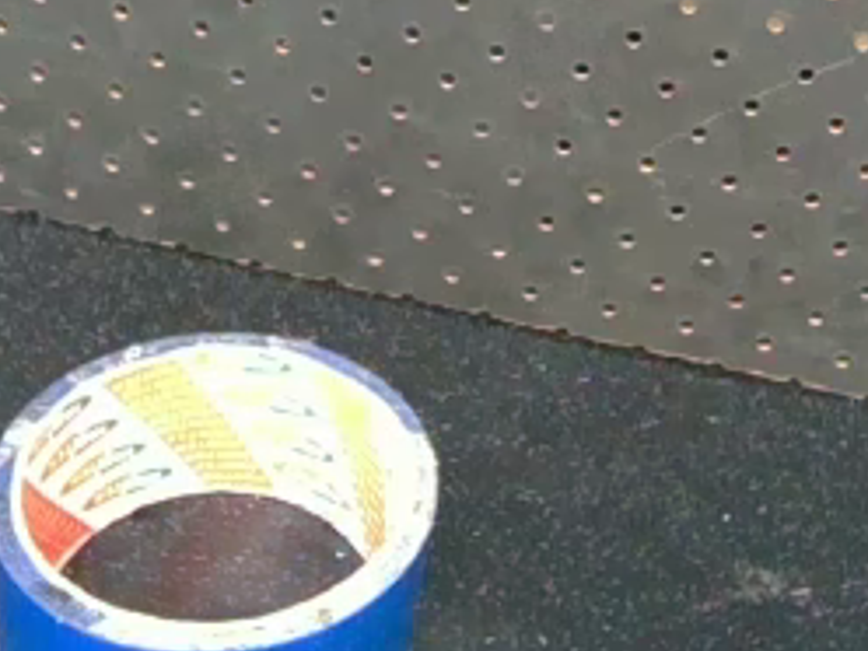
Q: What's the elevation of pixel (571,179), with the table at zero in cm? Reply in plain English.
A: Its height is 5.6 cm.
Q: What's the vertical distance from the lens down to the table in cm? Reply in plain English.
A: It's 23.2 cm up.
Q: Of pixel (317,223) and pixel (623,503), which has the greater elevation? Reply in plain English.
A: It's pixel (317,223).
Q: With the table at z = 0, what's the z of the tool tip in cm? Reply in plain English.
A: The drop is 15.5 cm.
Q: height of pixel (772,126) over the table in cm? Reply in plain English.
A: It's 8.6 cm up.
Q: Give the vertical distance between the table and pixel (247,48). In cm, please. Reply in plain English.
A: Its height is 7.6 cm.
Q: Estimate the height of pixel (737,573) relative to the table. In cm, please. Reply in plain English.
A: It's 0.0 cm up.
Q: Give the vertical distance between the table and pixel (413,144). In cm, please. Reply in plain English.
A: Its height is 5.6 cm.
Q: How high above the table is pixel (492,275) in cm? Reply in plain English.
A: Its height is 1.6 cm.
